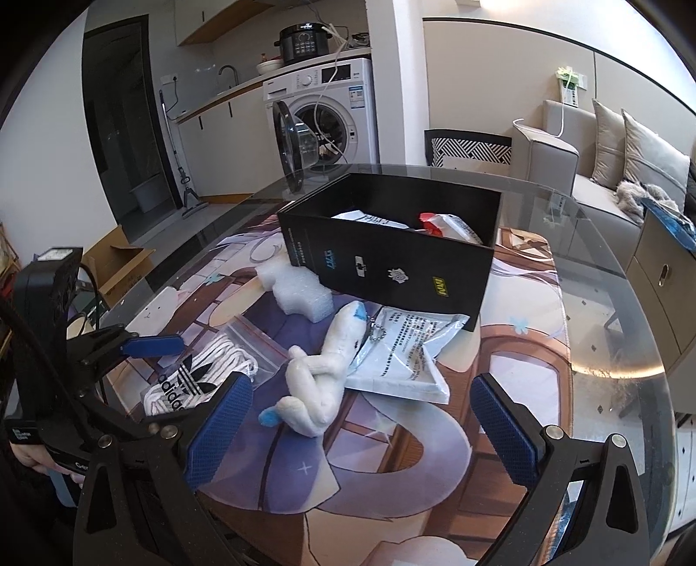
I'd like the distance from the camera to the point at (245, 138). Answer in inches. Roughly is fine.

Roughly 56 in.

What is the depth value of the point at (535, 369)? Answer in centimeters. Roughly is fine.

About 16 cm.

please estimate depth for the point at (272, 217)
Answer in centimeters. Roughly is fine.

That's 40 cm.

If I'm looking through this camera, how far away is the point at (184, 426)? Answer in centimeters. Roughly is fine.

Maybe 6 cm.

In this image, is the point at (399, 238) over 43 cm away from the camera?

nope

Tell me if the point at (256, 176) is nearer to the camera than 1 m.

nope

